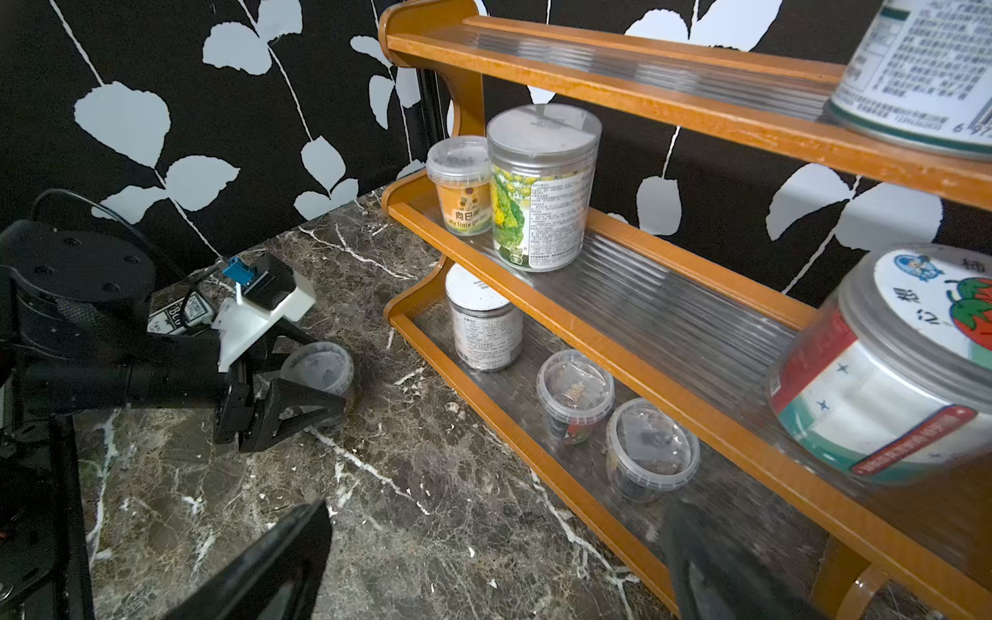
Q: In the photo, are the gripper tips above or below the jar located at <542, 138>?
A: below
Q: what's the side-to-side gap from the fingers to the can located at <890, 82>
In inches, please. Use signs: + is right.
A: 5.7
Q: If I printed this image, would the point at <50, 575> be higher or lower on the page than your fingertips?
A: lower
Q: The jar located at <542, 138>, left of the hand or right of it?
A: right
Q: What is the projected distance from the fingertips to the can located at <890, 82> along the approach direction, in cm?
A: 8.8
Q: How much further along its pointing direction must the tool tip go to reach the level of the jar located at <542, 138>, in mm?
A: 211
